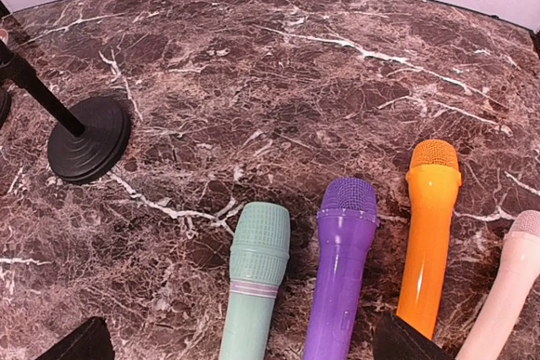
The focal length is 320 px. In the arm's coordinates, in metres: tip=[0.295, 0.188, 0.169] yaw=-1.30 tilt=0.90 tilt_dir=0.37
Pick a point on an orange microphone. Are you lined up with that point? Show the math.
Orange microphone: pixel (433, 177)
Going straight down, the gripper lands at: (268, 328)
Error right in the picture ~ 0.136 m
Error up in the picture ~ 0.100 m
Picture right, in the arm's axes = (cos(yaw), sin(yaw)) = (cos(-1.30), sin(-1.30)) = (0.267, -0.964)
Picture up, in the arm's axes = (-sin(yaw), cos(yaw)) = (0.964, 0.267)
Move = error right * picture right + error up * picture up = 0.136 * (0.267, -0.964) + 0.100 * (0.964, 0.267) = (0.133, -0.104) m
Target = tip + move = (0.295, 0.188) + (0.133, -0.104) = (0.428, 0.084) m
Distance to move = sqrt(0.133**2 + (-0.104)**2) = 0.169 m
Lined up (within 0.02 m)? 0.169 >= 0.02, so no
